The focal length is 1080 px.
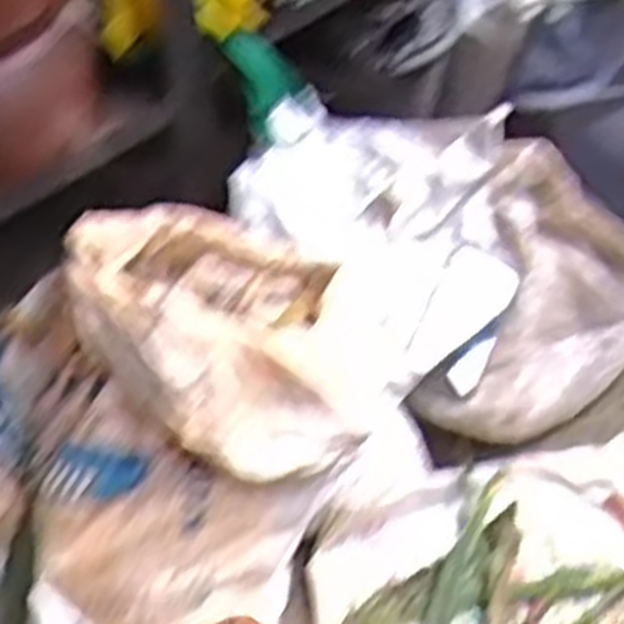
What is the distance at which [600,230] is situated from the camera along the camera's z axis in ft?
4.009

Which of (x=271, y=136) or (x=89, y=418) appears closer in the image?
(x=89, y=418)

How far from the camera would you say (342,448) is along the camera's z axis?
2.929ft

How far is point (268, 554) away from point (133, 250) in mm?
281

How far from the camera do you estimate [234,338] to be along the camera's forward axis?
2.845 ft

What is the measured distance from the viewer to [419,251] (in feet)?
3.710

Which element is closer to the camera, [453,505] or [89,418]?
[89,418]

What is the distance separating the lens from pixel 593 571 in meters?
0.997

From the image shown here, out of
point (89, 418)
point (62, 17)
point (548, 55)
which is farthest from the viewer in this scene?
point (548, 55)

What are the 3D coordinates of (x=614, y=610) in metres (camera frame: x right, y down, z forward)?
(0.261, 0.256, 0.964)

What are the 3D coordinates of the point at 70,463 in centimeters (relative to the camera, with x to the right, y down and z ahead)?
(-18.0, 11.3, 81.6)

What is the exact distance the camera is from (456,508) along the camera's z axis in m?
1.049

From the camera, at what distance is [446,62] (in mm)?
1383

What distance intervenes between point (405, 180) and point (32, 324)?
49.2 cm

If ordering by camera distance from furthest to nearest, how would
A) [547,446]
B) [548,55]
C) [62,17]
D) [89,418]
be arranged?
[548,55]
[547,446]
[62,17]
[89,418]

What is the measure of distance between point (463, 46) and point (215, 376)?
2.411 ft

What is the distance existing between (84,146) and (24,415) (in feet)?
0.817

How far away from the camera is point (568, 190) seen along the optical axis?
3.992 ft

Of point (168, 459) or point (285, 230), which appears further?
point (285, 230)

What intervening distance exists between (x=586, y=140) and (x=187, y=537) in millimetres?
691

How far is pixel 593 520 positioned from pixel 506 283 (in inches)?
10.50

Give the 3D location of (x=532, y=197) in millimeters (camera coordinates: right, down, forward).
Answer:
(248, -130, 1220)

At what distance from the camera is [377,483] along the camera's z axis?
1074mm
